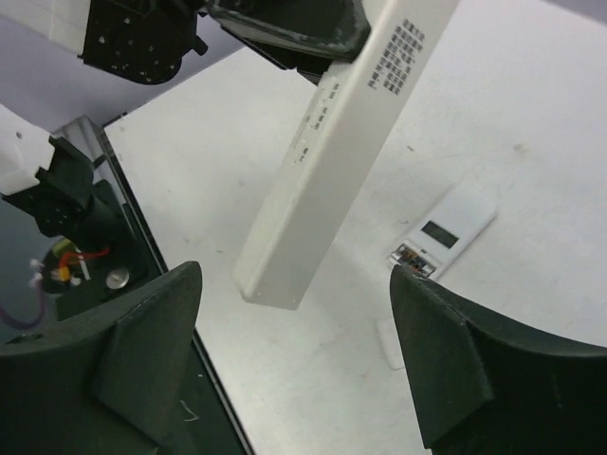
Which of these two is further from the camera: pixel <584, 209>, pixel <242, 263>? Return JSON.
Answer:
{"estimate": "pixel <584, 209>"}
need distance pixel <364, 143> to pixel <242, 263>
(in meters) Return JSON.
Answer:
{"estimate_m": 0.073}
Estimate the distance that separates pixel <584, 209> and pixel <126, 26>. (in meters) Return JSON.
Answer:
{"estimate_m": 0.465}
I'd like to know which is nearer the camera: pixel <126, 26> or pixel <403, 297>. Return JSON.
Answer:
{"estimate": "pixel <403, 297>"}
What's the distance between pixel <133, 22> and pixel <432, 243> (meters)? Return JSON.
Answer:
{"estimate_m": 0.331}
